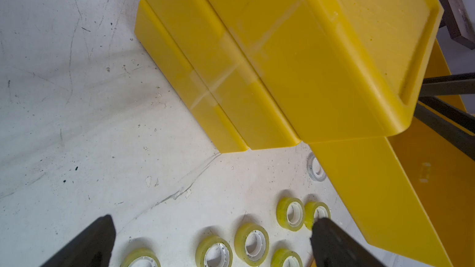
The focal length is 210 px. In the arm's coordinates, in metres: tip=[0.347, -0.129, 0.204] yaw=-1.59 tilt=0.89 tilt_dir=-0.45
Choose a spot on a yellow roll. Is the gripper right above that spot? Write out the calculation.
Yellow roll: pixel (252, 255)
Spot straight below the gripper: (147, 201)
Gap right in the picture ~ 0.146 m
Gap up in the picture ~ -0.071 m
Picture right, in the arm's axes = (cos(yaw), sin(yaw)) = (cos(-1.59), sin(-1.59)) = (-0.019, -1.000)
Picture up, in the arm's axes = (-sin(yaw), cos(yaw)) = (1.000, -0.019)
Move = gap right * picture right + gap up * picture up = 0.146 * (-0.019, -1.000) + (-0.071) * (1.000, -0.019) = (-0.074, -0.145) m
Goal = tip + move = (0.347, -0.129) + (-0.074, -0.145) = (0.273, -0.274) m
Distance to move = sqrt((-0.074)**2 + (-0.145)**2) = 0.163 m
Lined up (within 0.02 m)? 0.163 >= 0.02, so no
